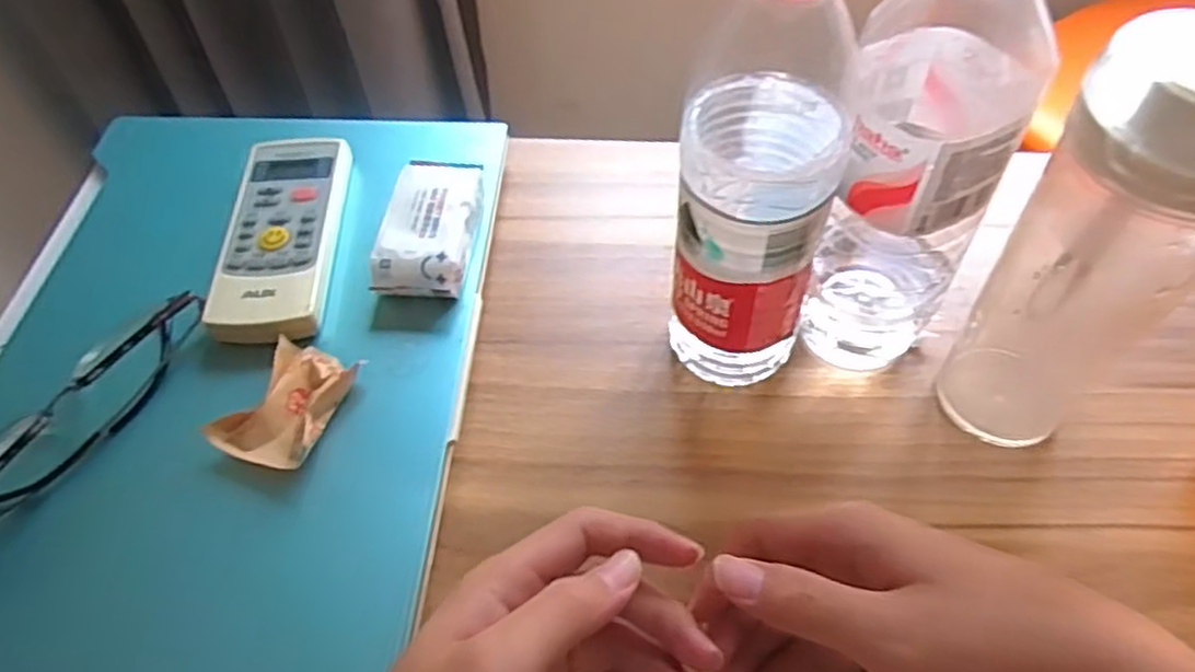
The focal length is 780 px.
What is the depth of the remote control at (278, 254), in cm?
41.8
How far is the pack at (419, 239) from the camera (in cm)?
41.6
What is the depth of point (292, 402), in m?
0.35
